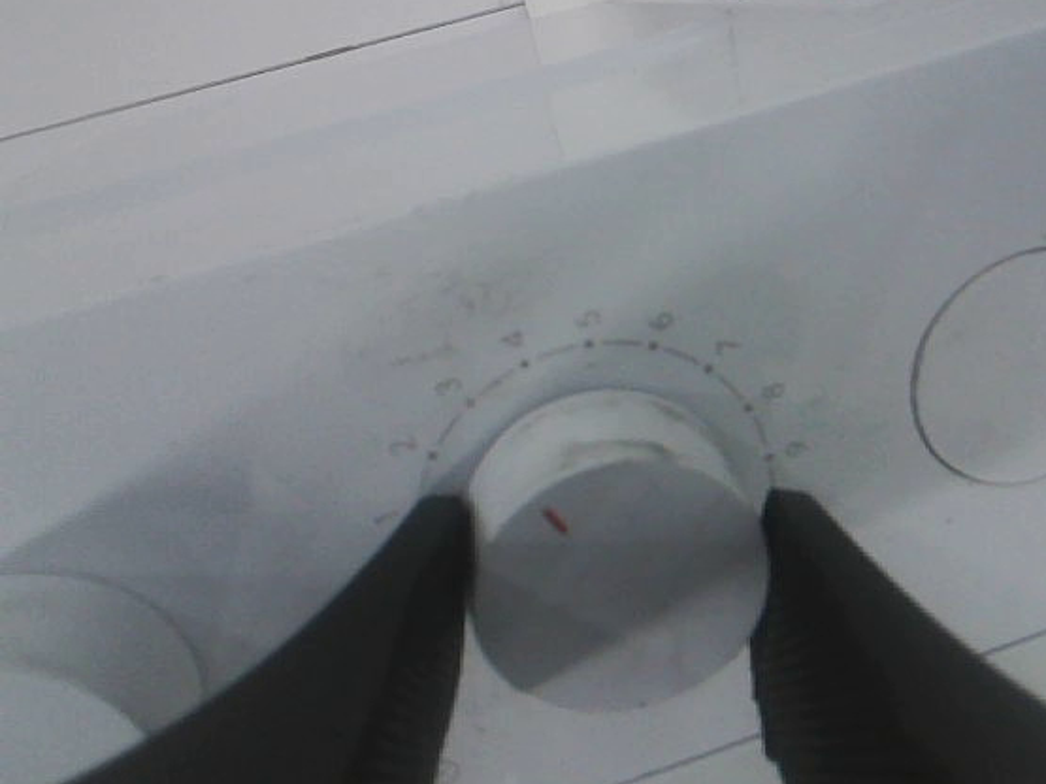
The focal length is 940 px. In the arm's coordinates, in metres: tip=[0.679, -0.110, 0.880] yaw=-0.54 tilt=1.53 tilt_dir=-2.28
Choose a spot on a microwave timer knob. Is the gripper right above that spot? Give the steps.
Microwave timer knob: pixel (604, 602)
Spot straight below the gripper: (605, 573)
Gap right in the picture: about -0.002 m
Gap up in the picture: about 0.011 m, ignoring height (the point only appears below the landing spot because of the viewpoint)
Picture right, in the arm's axes = (cos(yaw), sin(yaw)) = (cos(-0.54), sin(-0.54)) = (0.858, -0.514)
Picture up, in the arm's axes = (-sin(yaw), cos(yaw)) = (0.514, 0.858)
Move = gap right * picture right + gap up * picture up = -0.002 * (0.858, -0.514) + 0.011 * (0.514, 0.858) = (0.004, 0.010) m
Target = tip + move = (0.679, -0.110) + (0.004, 0.010) = (0.683, -0.100) m
Length of the move = sqrt(0.004^2 + 0.010^2) = 0.011 m
Lined up (within 0.02 m)? 0.011 < 0.02, so yes
